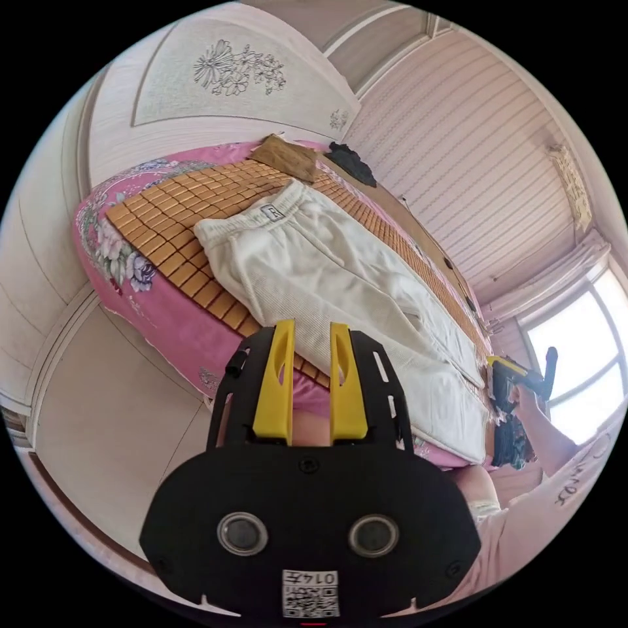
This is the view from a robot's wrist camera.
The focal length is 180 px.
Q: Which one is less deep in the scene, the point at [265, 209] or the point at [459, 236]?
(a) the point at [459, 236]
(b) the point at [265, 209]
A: b
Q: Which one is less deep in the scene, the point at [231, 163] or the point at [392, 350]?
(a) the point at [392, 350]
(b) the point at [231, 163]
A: a
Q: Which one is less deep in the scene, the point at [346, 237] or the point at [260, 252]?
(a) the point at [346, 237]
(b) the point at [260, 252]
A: b
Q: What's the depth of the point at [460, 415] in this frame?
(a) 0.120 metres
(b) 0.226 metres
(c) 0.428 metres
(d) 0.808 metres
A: c
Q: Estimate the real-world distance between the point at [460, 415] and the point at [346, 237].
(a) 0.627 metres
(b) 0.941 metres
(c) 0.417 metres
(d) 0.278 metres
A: a
